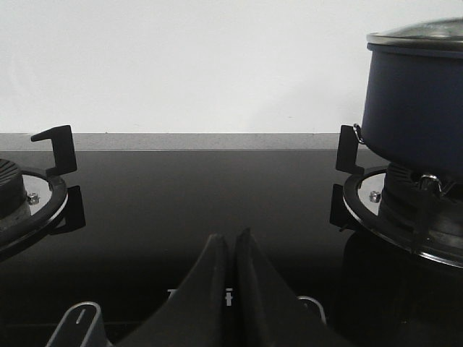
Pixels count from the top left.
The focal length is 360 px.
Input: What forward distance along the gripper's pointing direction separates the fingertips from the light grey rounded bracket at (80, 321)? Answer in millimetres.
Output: 25
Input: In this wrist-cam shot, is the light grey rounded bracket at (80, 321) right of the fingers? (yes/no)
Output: No.
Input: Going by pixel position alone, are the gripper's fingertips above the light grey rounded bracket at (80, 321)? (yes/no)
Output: Yes.
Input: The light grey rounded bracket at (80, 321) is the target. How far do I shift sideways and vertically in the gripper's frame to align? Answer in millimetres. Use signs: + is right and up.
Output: [-65, -48]
